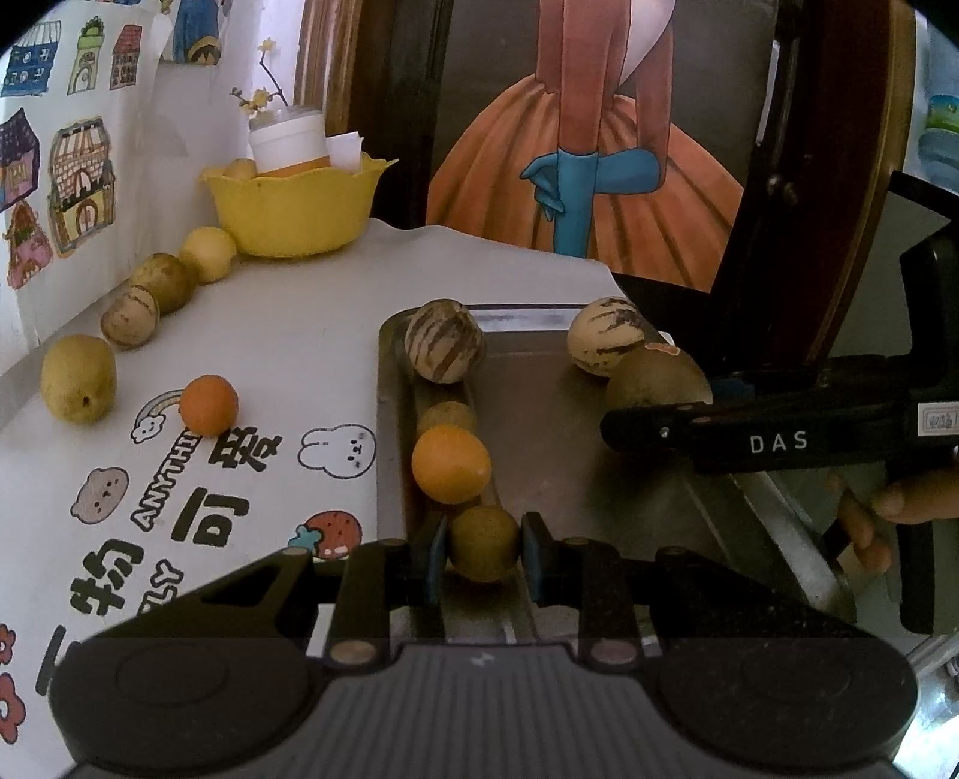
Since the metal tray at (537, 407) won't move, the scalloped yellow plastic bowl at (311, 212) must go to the right in the image to meet it.
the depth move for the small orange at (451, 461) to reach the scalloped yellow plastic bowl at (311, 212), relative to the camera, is farther
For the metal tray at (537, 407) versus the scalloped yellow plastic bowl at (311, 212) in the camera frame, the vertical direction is down.
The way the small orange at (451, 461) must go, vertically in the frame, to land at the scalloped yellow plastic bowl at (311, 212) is up.
